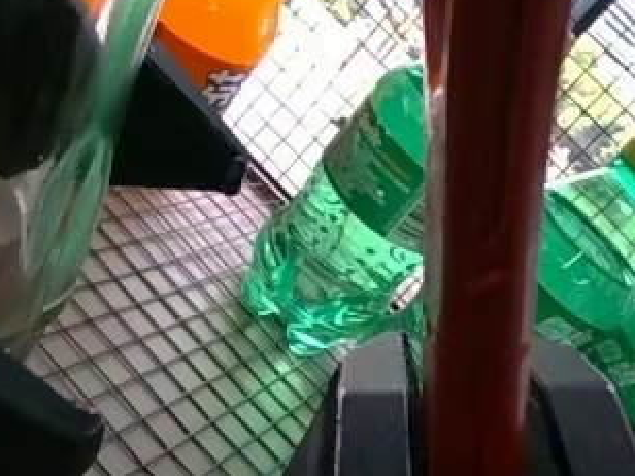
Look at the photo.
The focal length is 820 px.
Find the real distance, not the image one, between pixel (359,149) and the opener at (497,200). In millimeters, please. 240
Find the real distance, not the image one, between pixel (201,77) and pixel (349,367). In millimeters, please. 265
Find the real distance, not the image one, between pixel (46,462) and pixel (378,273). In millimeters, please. 249
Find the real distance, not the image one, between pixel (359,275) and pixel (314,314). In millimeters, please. 27
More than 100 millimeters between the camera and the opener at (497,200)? nope
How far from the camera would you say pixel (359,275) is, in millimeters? 310
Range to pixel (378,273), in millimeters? 309
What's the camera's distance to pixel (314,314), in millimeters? 324
